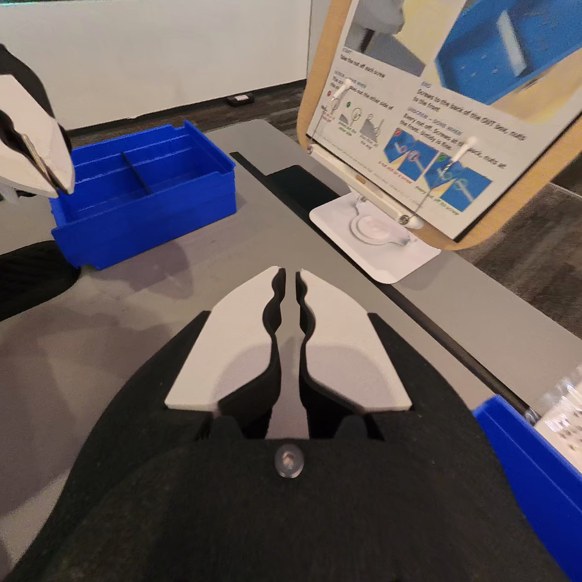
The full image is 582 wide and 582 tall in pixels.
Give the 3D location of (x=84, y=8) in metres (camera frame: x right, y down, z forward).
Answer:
(-1.458, -1.994, 1.720)

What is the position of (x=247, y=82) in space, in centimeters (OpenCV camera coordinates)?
(-46.8, -226.2, 264.6)

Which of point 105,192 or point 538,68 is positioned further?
point 105,192

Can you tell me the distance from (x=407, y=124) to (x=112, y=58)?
111.51 inches

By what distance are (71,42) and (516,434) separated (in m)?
3.082

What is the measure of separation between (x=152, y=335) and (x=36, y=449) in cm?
16.2

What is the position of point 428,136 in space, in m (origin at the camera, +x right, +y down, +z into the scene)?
(0.152, -0.170, 0.269)

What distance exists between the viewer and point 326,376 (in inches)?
2.75

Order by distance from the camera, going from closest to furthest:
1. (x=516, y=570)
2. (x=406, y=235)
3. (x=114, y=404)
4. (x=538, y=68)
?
(x=516, y=570), (x=114, y=404), (x=538, y=68), (x=406, y=235)

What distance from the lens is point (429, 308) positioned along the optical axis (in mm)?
387

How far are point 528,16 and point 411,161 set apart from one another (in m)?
0.124

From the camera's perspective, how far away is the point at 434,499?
0.144 ft

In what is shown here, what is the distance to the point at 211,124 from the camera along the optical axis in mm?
2353

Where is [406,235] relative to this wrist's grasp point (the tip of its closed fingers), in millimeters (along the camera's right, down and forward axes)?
(222, -96, 325)

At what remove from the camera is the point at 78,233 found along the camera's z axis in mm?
346

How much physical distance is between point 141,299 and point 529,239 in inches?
83.03

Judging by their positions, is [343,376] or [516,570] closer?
[516,570]

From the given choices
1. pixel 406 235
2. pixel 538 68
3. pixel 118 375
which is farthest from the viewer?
pixel 406 235

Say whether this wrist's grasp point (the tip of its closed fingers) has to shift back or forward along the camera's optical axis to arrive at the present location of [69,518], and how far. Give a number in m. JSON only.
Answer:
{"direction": "back", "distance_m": 0.099}

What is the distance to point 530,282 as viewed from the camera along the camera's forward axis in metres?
1.340

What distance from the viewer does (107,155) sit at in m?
0.468

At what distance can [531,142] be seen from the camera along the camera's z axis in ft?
0.698

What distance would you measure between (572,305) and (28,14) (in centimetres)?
372.6

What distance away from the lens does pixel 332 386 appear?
6.7 centimetres

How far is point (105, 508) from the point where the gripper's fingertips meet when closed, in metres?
0.116

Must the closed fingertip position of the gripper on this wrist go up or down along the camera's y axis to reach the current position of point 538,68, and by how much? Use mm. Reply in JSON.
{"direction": "up", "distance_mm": 172}

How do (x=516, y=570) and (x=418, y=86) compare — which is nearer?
(x=516, y=570)
